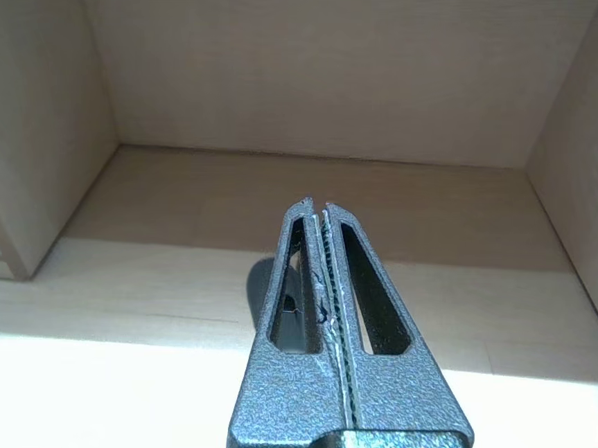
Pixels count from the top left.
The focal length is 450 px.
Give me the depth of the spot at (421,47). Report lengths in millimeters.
It's 1061 millimeters away.

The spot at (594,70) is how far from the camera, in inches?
Roughly 38.2 inches.

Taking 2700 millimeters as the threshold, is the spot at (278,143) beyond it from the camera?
No.

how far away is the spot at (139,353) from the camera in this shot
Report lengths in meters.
0.810 meters.

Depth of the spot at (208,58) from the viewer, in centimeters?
The camera is 111.3 centimeters from the spot at (208,58).

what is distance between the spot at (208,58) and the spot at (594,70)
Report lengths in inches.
Just about 34.4 inches.

